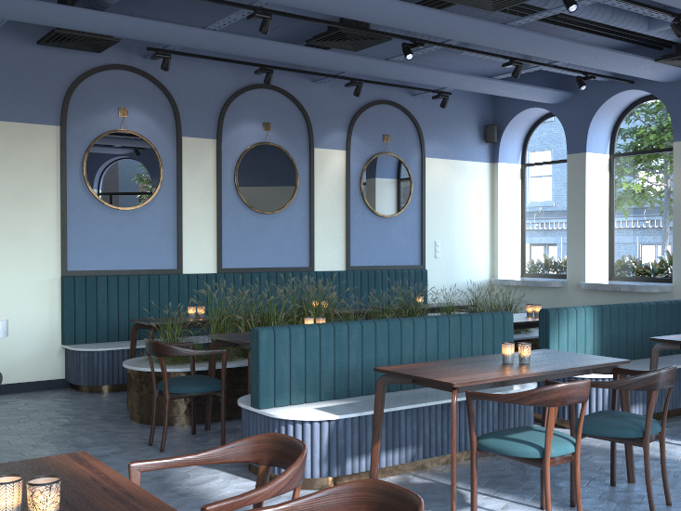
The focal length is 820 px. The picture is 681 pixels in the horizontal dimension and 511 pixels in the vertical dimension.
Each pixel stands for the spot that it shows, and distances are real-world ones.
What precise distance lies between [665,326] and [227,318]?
3994mm

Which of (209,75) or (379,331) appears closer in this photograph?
(379,331)

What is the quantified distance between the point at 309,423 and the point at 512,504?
1.25 meters

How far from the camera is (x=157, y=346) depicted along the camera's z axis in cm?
588

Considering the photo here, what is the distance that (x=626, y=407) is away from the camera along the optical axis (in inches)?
194

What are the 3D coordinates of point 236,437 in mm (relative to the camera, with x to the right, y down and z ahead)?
(-789, 1384, 6325)

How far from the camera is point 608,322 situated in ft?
22.6

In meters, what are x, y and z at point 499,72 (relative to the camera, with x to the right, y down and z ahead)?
(2.24, -2.57, 11.50)

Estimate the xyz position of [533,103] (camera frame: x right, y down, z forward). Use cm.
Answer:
(268, -211, 1129)

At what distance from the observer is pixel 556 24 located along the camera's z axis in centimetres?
855

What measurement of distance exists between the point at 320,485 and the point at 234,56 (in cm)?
611

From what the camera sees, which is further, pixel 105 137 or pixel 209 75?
pixel 209 75

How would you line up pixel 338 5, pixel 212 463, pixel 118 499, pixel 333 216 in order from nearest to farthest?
pixel 118 499 < pixel 212 463 < pixel 338 5 < pixel 333 216

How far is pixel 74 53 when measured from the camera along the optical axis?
28.5 feet

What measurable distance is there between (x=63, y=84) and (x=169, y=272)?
2.24m

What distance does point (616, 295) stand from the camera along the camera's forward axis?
1014 centimetres

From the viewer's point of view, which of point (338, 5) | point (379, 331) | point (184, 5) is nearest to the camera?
point (379, 331)

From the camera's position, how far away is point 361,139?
10.7 m

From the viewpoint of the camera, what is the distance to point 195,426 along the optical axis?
254 inches

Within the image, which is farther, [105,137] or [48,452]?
[105,137]

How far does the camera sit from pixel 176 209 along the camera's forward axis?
9287mm

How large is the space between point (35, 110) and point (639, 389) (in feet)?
21.7

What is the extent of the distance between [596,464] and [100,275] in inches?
219
